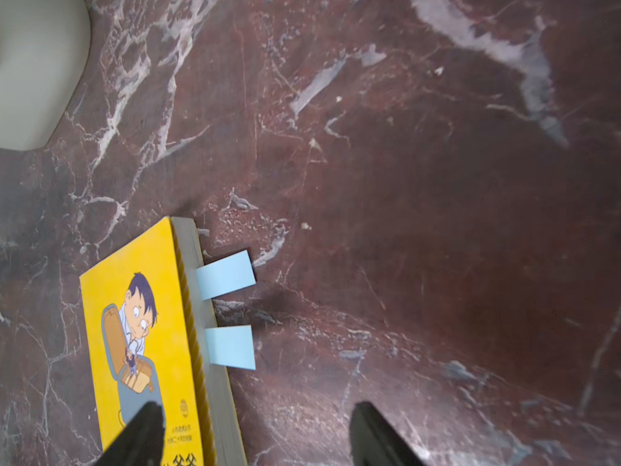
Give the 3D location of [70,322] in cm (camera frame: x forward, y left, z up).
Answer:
(27.3, 24.9, -8.6)

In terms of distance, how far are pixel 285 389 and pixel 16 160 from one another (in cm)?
45.9

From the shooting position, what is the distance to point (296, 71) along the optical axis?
0.555 ft

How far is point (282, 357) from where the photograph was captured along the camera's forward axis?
0.546ft

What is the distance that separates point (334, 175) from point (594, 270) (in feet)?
0.320

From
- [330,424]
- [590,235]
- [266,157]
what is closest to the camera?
[590,235]

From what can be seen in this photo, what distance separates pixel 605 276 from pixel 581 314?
0.013 metres

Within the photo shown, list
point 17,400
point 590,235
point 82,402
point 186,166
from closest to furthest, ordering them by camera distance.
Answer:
point 590,235
point 186,166
point 82,402
point 17,400

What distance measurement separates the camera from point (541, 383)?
0.403ft

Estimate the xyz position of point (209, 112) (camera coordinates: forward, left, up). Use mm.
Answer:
(196, 68, 75)

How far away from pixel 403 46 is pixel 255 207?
0.101 m

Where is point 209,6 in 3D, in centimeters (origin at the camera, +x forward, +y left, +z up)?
(19.8, 6.8, 14.1)

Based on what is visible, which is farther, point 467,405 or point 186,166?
point 186,166

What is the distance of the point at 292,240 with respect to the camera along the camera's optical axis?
167mm

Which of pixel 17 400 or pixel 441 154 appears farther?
pixel 17 400

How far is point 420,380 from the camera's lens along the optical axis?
138 millimetres

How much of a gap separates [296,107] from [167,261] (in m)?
0.114

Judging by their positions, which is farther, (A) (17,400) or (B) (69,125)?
(A) (17,400)

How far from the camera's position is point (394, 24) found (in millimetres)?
148

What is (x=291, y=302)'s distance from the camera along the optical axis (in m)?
0.166

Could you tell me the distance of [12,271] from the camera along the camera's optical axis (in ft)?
1.142

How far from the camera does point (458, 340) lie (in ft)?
0.438

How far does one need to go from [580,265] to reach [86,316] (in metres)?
0.310
